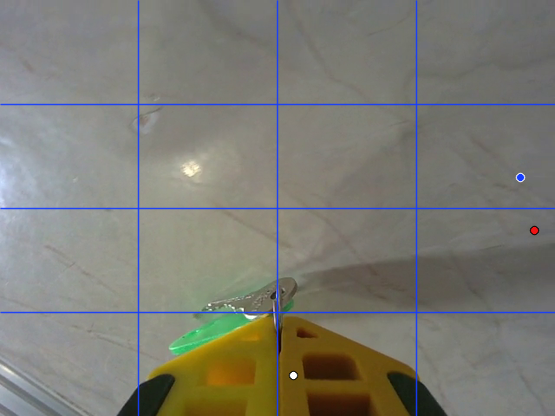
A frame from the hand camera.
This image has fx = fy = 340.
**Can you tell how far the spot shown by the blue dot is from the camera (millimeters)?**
81

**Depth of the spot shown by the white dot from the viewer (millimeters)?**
63

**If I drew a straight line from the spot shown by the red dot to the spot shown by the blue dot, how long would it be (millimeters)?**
15

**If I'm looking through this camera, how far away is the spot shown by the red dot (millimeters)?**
86

